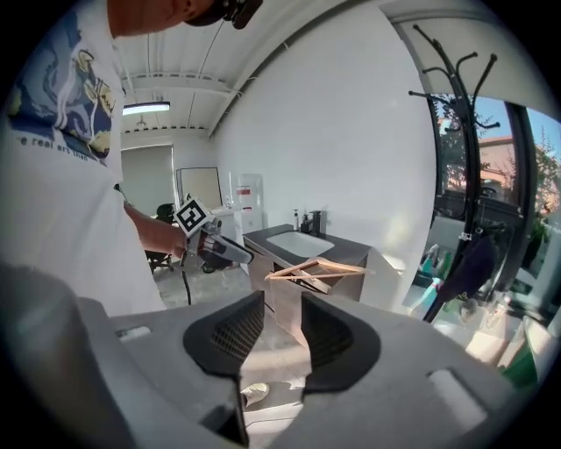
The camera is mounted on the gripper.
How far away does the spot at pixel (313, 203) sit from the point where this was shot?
approx. 39.6 inches
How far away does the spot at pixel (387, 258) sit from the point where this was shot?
approx. 25.3 inches
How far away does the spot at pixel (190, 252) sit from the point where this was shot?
approx. 9.7 inches
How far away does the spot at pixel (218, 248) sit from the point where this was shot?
approx. 10.7 inches
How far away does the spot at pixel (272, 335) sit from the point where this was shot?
approx. 31.7 inches
